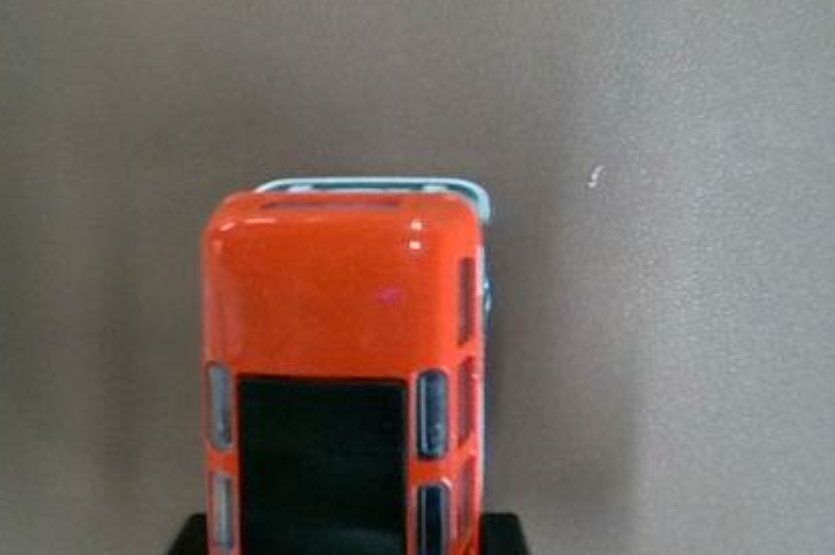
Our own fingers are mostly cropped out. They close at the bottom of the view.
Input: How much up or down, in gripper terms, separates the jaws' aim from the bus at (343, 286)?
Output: Up by 6.1 cm.
